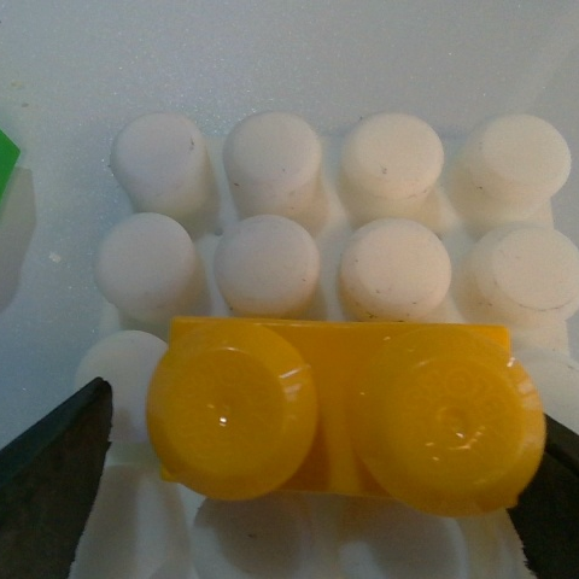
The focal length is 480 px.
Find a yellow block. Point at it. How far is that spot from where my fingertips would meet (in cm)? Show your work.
Where the fingertips would meet: pixel (294, 396), depth ≈ 10.2 cm
Yellow block: pixel (420, 415), depth ≈ 6.8 cm
Ahead = object depth - fingertip depth = 6.8 - 10.2 = -3.4 cm
Right of the fingertips ≈ 1.5 cm
Down from the fingertips ≈ -0.4 cm
Straight-line distance = √(ahead² + right² + down²) = √((-3.4)² + 1.5² + (-0.4)²) = 3.7 cm
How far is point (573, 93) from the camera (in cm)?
15.8
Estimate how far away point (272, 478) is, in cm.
7.0
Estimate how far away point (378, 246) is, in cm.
12.0
